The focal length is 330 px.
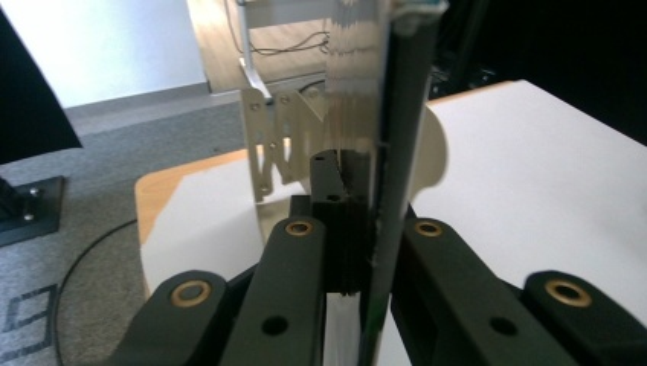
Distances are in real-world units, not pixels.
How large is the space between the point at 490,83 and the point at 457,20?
0.40 m

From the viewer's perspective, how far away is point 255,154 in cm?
37.1

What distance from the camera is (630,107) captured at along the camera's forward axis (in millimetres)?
1152

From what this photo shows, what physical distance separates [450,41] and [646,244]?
1702 mm

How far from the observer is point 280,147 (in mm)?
387

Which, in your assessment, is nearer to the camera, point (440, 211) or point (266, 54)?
point (440, 211)

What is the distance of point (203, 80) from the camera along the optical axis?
172.7 centimetres

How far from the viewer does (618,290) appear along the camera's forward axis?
36.7 cm

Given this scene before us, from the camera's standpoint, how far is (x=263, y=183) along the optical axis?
0.42 meters

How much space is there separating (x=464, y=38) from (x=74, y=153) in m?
1.91

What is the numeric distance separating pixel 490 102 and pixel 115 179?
1.37 meters

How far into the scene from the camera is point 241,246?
394mm

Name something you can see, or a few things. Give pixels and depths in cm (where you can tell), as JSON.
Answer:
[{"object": "rack", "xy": [278, 145], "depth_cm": 38.4}, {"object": "magazine", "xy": [389, 153]}]

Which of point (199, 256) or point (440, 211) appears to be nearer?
point (199, 256)

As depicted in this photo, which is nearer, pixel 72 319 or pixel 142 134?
pixel 72 319

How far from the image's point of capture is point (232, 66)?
2.01 meters

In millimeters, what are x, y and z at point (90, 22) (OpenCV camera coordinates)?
(-954, -663, 1352)

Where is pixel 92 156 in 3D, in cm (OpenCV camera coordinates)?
(-100.3, -11.4, 143.2)
